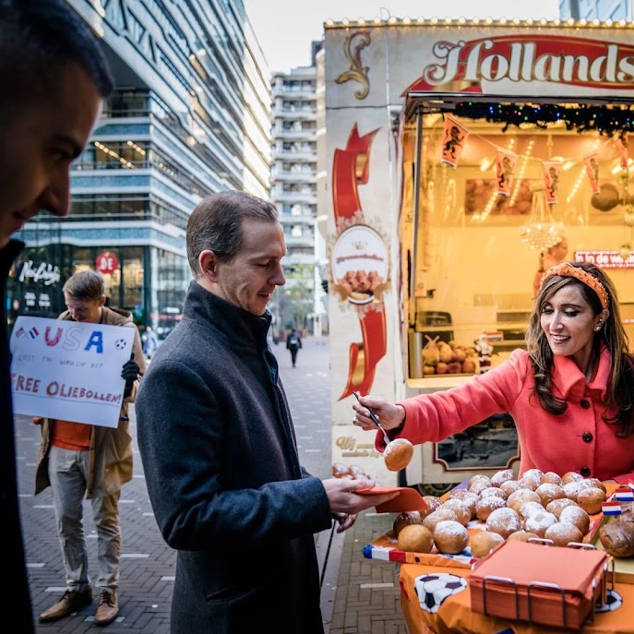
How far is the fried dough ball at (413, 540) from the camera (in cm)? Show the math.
Edge pixels: (397, 539), (433, 539)
Real size ≈ 13.1 cm
Size in pixels = 433 - 397 = 36 px
Focal length ≈ 550 px
Distance from the camera = focal length × real size / size in pixels = 550 × 13.1 / 36 = 200.1 cm
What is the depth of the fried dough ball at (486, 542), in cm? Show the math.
Edge pixels: (469, 541), (504, 541)
Real size ≈ 12.6 cm
Size in pixels = 504 - 469 = 35 px
Distance from the camera = focal length × real size / size in pixels = 550 × 12.6 / 35 = 198.0 cm
